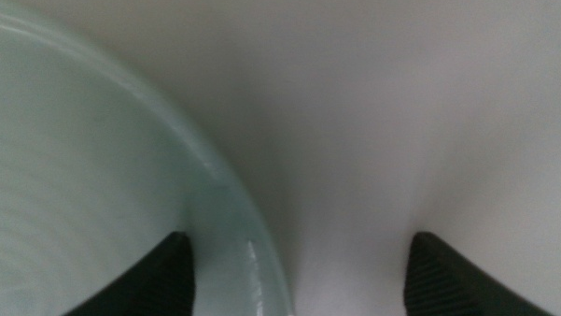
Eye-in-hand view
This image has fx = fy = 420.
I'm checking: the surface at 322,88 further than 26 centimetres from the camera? No
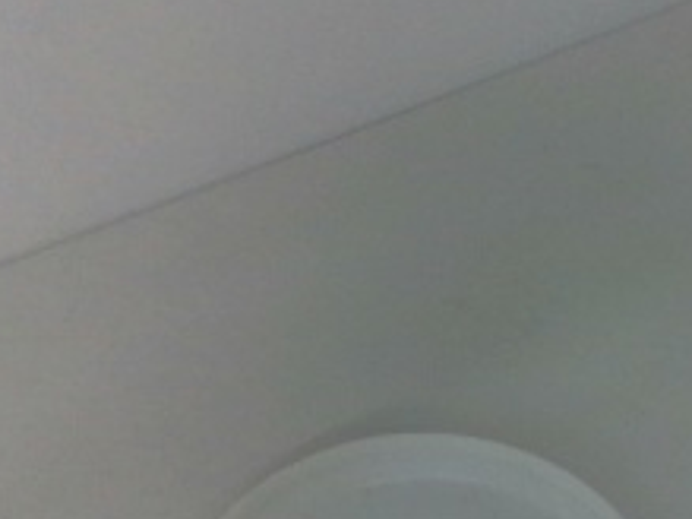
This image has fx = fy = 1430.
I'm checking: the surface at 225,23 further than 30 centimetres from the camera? Yes
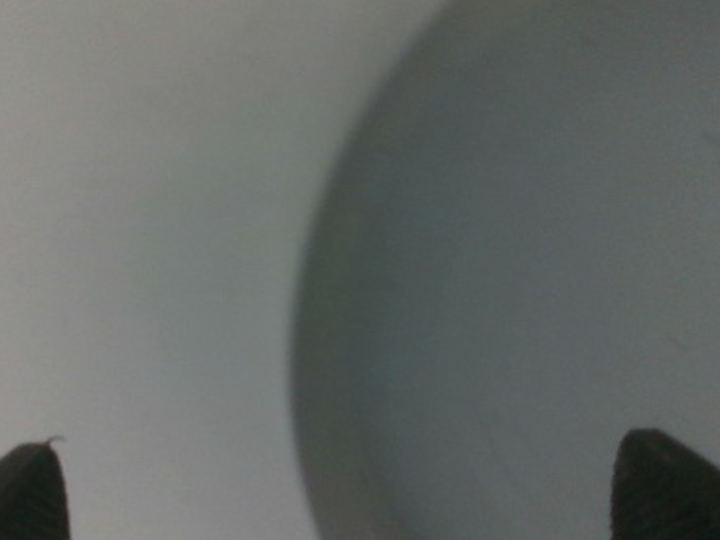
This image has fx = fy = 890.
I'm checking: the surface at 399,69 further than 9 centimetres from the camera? Yes
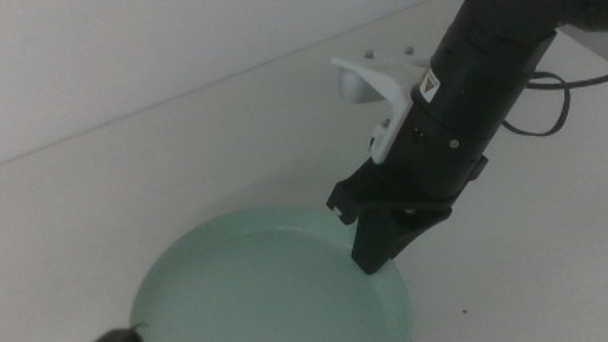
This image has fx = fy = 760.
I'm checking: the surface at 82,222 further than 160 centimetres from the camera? No
